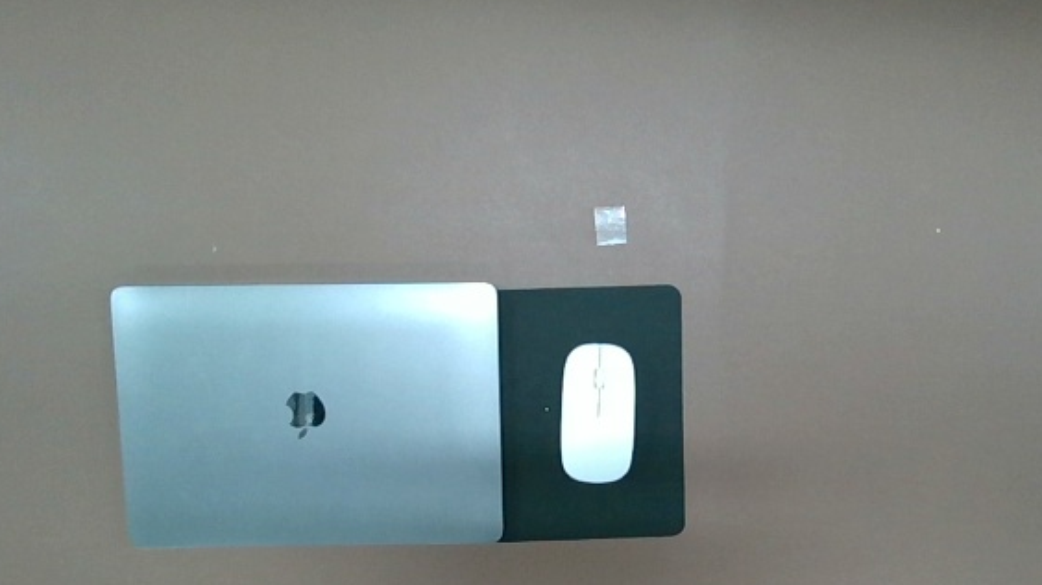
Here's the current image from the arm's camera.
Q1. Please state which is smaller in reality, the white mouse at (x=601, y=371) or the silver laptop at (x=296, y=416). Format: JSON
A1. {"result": "white mouse"}

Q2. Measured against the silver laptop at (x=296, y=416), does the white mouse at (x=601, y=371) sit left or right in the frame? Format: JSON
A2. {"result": "right"}

